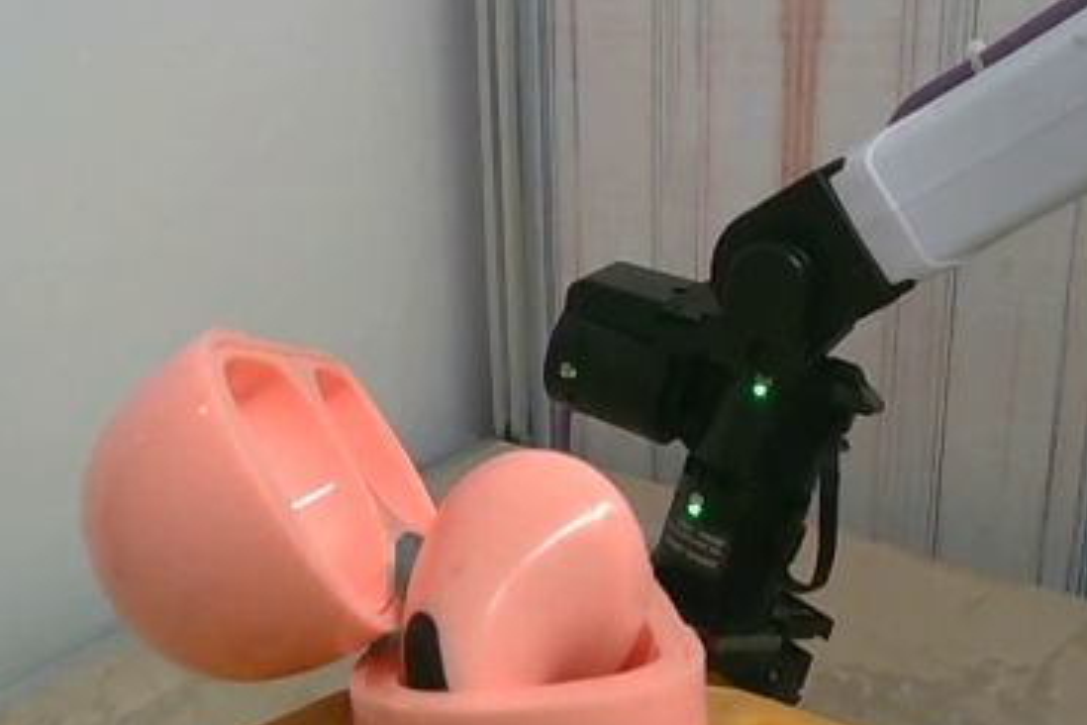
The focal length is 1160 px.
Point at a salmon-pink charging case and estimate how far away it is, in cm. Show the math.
Pixel: (250, 491)
Endpoints: (160, 370), (338, 655)
Size in the image = √((338 - 160)² + (655 - 370)²) = 336 px
Physical size ≈ 1.9 cm
Depth = focal length × physical size / size in the image = 1160 × 1.9 / 336 = 6.6 cm
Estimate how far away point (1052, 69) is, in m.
0.384
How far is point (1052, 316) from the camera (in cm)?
75.8
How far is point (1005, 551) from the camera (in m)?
0.814
